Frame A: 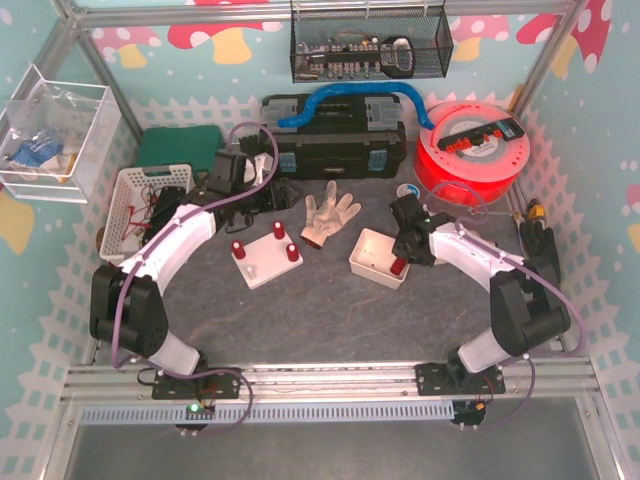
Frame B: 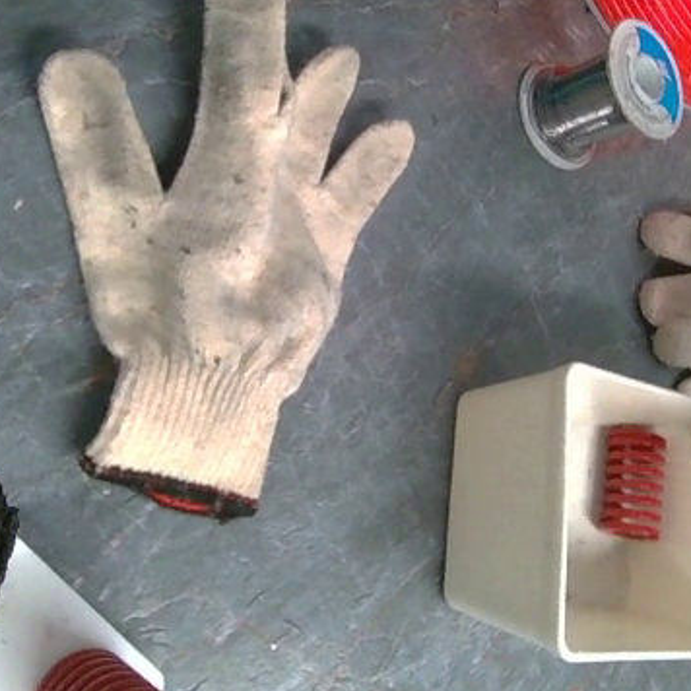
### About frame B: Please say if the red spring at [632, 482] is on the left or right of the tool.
It's right for the red spring at [632, 482].

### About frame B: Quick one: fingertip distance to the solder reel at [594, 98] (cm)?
About 35.3 cm from the solder reel at [594, 98].

